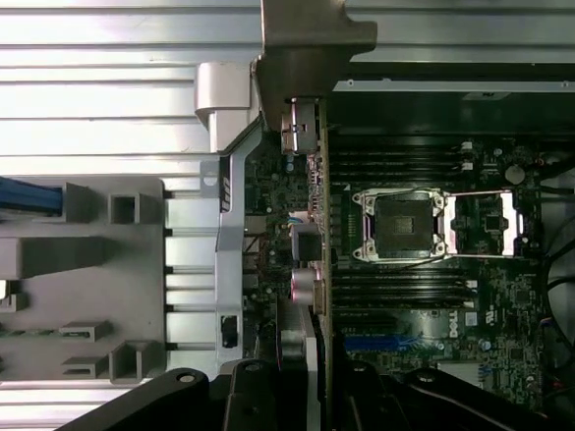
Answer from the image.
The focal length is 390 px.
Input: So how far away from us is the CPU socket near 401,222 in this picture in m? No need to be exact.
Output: 0.39m from the camera.
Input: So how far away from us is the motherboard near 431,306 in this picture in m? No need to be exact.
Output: 0.38m from the camera.
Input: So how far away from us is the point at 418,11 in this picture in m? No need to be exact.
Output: 0.42m from the camera.
